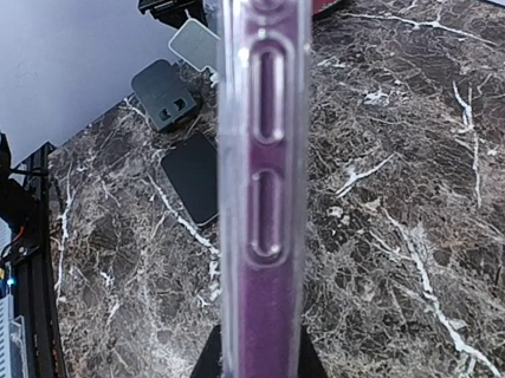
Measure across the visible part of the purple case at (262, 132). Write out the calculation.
Real size ~ 1.0 cm
Opposite edges: (221, 132), (307, 134)
Size in pixels = sqrt((307 - 221)**2 + (134 - 132)**2) = 86 px
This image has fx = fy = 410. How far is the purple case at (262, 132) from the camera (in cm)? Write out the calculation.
Distance = focal length * real size / size in pixels = 410 * 1.0 / 86 = 4.8 cm
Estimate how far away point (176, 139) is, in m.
0.563
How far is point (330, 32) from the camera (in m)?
0.604
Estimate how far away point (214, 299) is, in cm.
35.3
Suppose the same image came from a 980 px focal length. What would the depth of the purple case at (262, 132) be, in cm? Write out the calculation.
Distance = focal length * real size / size in pixels = 980 * 1.0 / 86 = 11.4 cm
